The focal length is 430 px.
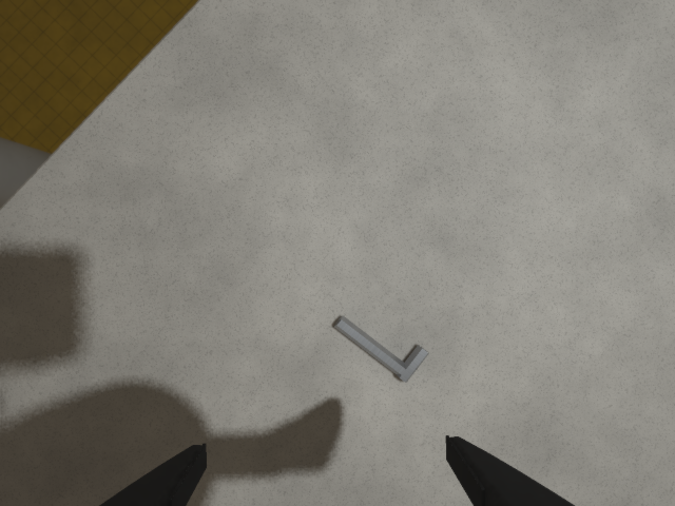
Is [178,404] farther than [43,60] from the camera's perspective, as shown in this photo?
No

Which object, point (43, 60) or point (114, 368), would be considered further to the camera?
point (43, 60)

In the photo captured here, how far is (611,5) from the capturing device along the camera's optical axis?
0.261 meters

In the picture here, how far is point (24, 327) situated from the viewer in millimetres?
253

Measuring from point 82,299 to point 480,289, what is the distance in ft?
0.776

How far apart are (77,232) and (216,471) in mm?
164

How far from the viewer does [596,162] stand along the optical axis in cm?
26.3

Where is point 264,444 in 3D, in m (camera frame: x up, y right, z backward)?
(-0.115, -0.044, -0.260)

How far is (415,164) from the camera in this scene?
0.259 meters

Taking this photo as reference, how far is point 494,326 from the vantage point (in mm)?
263

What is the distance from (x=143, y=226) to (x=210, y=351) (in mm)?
84

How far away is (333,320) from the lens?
10.21 inches

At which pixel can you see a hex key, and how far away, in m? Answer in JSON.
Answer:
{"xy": [382, 351], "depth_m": 0.254}

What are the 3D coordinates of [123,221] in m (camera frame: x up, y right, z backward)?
(0.018, -0.125, -0.253)

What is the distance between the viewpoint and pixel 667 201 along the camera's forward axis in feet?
0.870

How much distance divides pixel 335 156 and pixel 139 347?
6.38 inches

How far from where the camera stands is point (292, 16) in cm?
25.4
